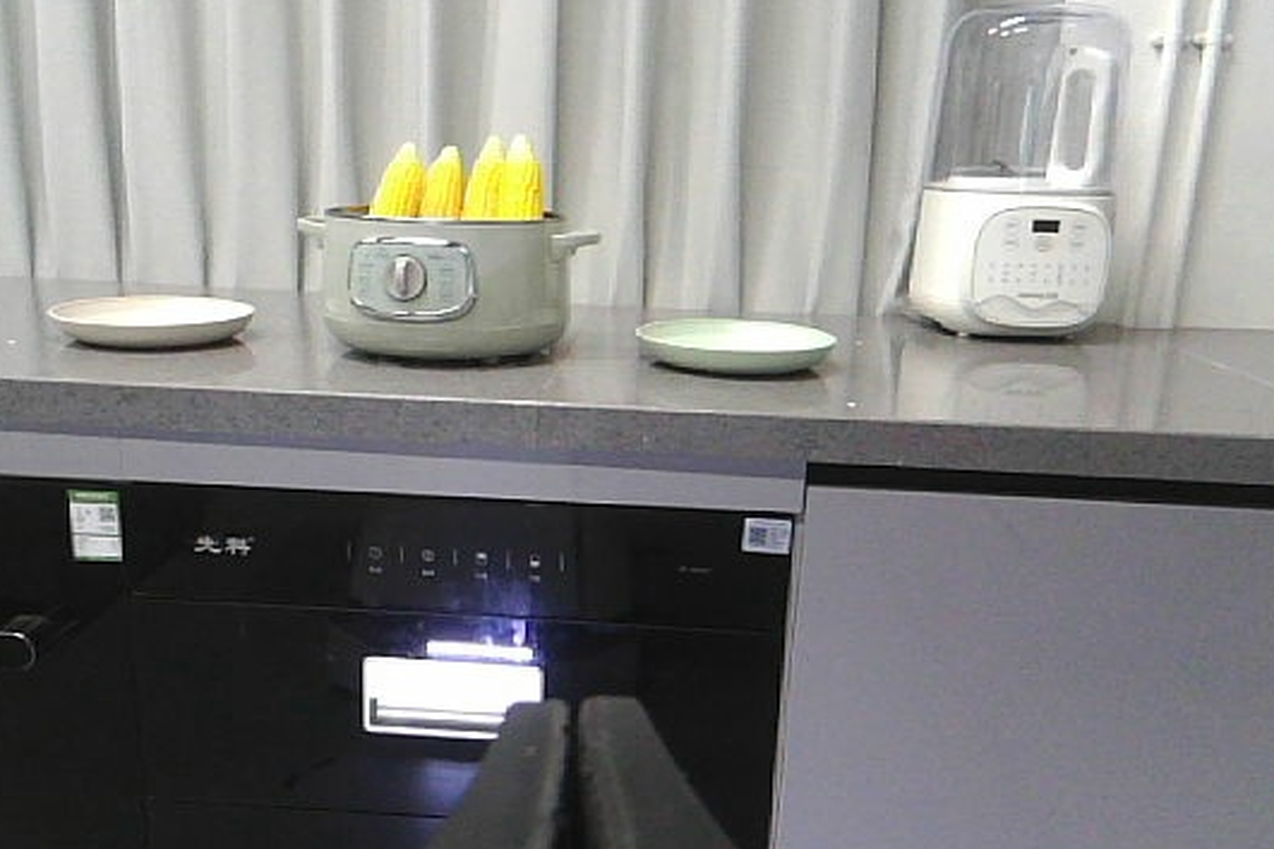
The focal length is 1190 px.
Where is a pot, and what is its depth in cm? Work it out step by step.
Position in the image: (421, 288)
Endpoints: (322, 280), (567, 289)
Size in pixels = √((567 - 322)² + (289 - 280)²) = 245 px
True size ≈ 23.4 cm
Depth = focal length · true size / size in pixels = 1190 · 23.4 / 245 = 113.7 cm
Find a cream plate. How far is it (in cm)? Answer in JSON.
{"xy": [116, 322], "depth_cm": 123.9}
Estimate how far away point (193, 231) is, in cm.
162.8
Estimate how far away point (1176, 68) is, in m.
1.449
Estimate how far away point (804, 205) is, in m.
1.552
